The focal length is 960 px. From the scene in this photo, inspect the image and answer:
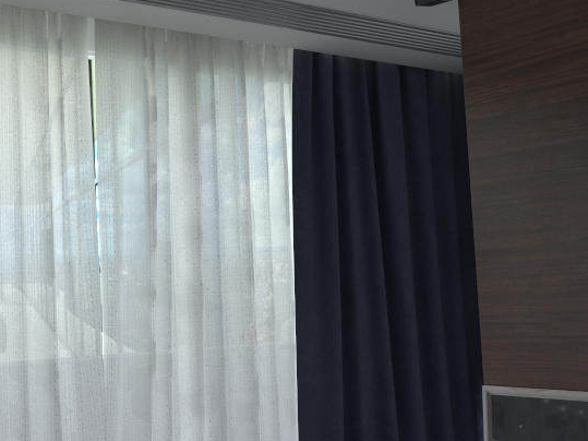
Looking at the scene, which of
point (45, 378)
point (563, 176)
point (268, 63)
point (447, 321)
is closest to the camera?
point (563, 176)

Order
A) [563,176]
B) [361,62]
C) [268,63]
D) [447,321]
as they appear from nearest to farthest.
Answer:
[563,176], [268,63], [361,62], [447,321]

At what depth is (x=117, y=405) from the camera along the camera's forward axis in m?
3.50

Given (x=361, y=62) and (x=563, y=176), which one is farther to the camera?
(x=361, y=62)

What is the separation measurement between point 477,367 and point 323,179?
1.30 metres

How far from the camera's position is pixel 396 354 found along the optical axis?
4.45 meters

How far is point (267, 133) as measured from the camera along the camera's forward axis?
13.5 feet

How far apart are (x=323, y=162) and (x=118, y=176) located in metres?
1.02

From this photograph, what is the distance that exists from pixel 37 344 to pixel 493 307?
61.1 inches

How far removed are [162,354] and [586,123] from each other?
70.0 inches

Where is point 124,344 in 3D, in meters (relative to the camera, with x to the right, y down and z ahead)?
(-0.64, 0.47, 3.59)

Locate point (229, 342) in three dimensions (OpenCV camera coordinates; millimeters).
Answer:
(-262, 492, 3903)

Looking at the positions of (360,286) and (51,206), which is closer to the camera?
(51,206)

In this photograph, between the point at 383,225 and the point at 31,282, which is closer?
the point at 31,282

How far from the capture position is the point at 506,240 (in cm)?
294

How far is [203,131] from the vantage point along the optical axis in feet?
12.8

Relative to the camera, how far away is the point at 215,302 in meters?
3.83

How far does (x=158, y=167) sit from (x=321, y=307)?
3.18 ft

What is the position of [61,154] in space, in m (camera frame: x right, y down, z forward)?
(-0.84, -0.24, 3.41)

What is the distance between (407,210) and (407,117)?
18.3 inches

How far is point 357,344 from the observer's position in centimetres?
425

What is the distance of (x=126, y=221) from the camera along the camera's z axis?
12.0 ft

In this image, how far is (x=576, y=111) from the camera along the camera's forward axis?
2764mm
